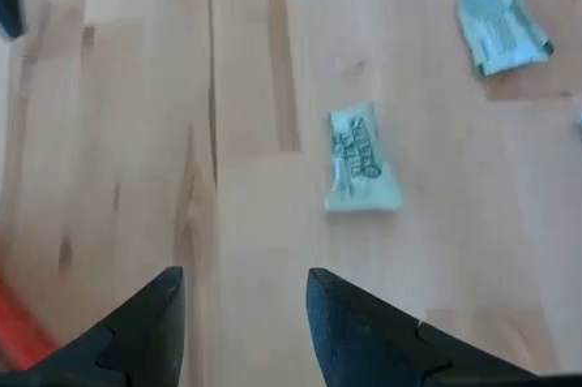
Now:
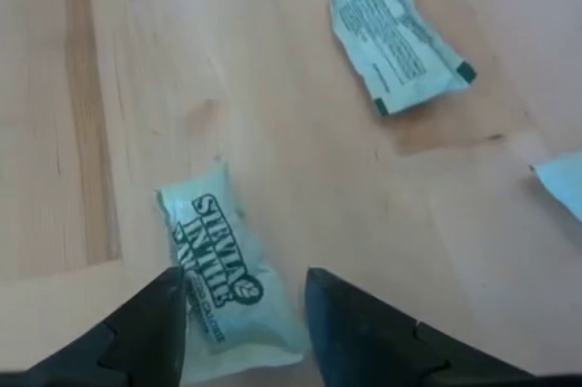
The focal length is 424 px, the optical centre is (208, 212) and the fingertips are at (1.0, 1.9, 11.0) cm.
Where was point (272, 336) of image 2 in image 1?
[382, 195]
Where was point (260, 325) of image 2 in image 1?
[376, 188]
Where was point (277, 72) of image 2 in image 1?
[411, 43]
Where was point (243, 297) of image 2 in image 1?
[369, 174]
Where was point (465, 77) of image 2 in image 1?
[546, 52]
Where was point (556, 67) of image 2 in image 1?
out of view
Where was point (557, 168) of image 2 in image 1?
out of view
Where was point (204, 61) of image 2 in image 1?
[359, 34]
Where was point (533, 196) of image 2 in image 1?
[580, 135]
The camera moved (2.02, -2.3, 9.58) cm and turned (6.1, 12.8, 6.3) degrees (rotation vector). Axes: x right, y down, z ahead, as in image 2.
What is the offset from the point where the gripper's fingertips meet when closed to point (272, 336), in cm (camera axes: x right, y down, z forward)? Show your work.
In image 1: (382, 195)
Lens distortion: small
Corrected for the turn = (382, 195) rotated by (-6.1, -12.8, -6.3) degrees = (279, 227)
Shift in y = 227 - 336 = -109 px
Pixels from centre = 227 - 212 = 15 px
Depth = (focal length * move down - pixels from centre * move ahead) / shift = (424 * (-2.3) - 15 * 9.58) / (-109) = (-975.2 - 143.7) / (-109) = -1118.9 / (-109) = 10.3 cm
Right of the camera = (x - centre x) * depth / focal length = (272 - 208) * 10.3 / 424 = 1.6 cm
Down from the camera = (y - centre y) * depth / focal length = (336 - 212) * 10.3 / 424 = 3.0 cm
Offset = (right, down, depth) - fingertips = (1.6, 3.0, 10.3) - (1.0, 1.9, 11.0) = (0.6, 1.1, -0.7) cm
Between the fingers? yes
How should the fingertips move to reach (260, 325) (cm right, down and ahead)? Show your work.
In image 1: (376, 188)
Lens distortion: small
Corrected for the turn = (376, 188) rotated by (-6.1, -12.8, -6.3) degrees = (273, 221)
Shift in y = 221 - 325 = -104 px
Pixels from centre = 221 - 212 = 9 px
Depth = (focal length * move down - pixels from centre * move ahead) / shift = (424 * (-2.3) - 9 * 9.58) / (-104) = (-975.2 - 86.22) / (-104) = -1061.42 / (-104) = 10.2 cm
Right of the camera = (x - centre x) * depth / focal length = (260 - 208) * 10.2 / 424 = 1.3 cm
Down from the camera = (y - centre y) * depth / focal length = (325 - 212) * 10.2 / 424 = 2.7 cm
Offset = (right, down, depth) - fingertips = (1.3, 2.7, 10.2) - (1.0, 1.9, 11.0) = (0.3, 0.8, -0.8) cm
Between the fingers? yes
